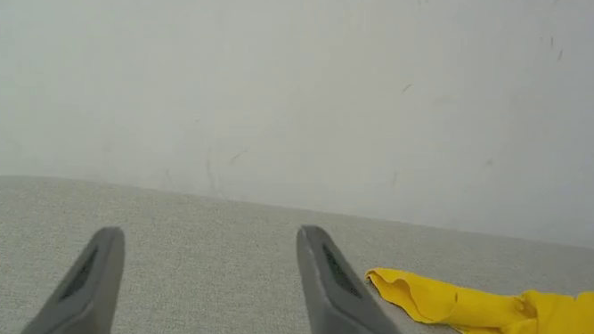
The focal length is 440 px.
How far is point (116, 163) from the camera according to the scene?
59.7 centimetres

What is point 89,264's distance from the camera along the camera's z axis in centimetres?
8.6

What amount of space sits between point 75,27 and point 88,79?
0.067 meters

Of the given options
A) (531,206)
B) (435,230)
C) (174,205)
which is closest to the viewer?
(174,205)

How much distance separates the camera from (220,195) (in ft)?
2.098

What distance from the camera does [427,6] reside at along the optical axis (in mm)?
560

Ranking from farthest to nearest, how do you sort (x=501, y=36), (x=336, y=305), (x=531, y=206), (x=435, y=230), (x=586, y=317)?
1. (x=531, y=206)
2. (x=501, y=36)
3. (x=435, y=230)
4. (x=586, y=317)
5. (x=336, y=305)

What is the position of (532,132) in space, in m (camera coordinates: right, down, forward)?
(0.317, -0.046, 0.657)

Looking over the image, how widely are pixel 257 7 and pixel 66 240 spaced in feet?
1.142

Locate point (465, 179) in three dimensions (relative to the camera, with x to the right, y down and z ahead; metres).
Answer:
(0.237, 0.019, 0.677)

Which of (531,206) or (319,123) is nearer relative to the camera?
(319,123)

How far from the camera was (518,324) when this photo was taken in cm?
32.4

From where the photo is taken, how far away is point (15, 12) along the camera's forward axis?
0.493 meters

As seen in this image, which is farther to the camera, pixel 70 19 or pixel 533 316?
pixel 70 19

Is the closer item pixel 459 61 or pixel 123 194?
pixel 123 194

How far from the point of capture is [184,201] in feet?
1.453

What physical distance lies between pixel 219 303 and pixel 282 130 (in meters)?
0.337

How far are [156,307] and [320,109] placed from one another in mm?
379

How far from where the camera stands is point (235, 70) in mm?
563

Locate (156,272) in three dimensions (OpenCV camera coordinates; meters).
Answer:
(-0.106, 0.081, 0.320)

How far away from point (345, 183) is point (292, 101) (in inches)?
5.77

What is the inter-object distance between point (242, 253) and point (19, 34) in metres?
0.405

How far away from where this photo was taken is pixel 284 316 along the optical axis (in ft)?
1.005
